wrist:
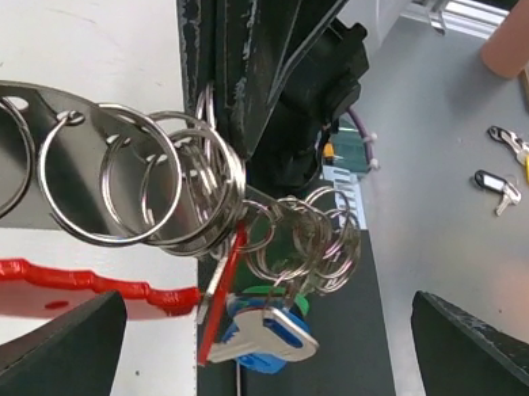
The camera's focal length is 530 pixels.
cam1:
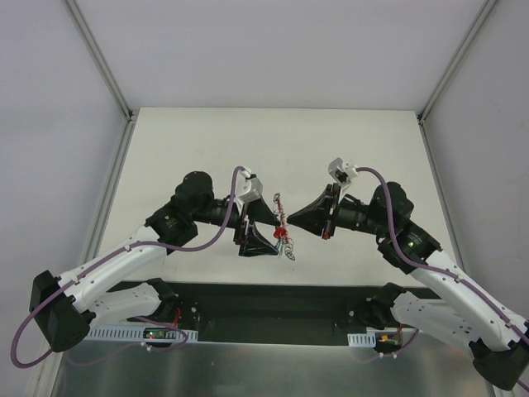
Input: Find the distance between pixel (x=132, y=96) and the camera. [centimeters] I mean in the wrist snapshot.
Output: 51.6 cm
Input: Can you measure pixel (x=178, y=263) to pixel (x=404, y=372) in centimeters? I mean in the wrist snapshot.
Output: 21.2 cm
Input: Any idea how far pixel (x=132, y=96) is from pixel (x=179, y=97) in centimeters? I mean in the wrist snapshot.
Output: 4.6 cm
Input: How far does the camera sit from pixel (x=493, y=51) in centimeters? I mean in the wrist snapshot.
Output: 73.3 cm
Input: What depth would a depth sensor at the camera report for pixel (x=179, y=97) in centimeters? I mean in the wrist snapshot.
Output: 53.4 cm
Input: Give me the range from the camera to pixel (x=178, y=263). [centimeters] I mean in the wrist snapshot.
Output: 43.4 cm
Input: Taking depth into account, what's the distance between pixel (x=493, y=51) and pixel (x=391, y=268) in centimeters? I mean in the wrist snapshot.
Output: 40.3 cm
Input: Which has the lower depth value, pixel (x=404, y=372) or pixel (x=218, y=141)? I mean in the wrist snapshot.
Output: pixel (x=218, y=141)
